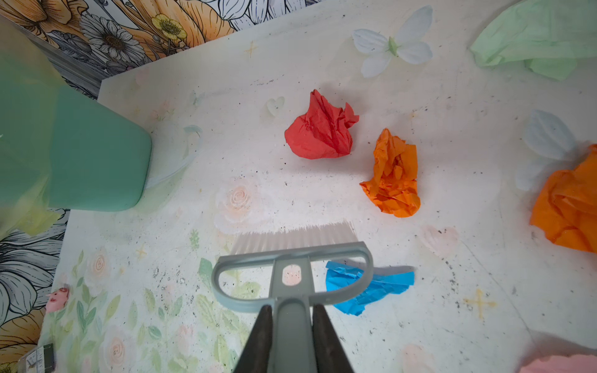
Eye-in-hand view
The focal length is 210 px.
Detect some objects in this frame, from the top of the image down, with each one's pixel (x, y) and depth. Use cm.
1. red crumpled paper: [322, 132]; 27.7 cm
2. orange crumpled paper: [392, 187]; 24.1 cm
3. blue crumpled paper: [339, 275]; 25.4 cm

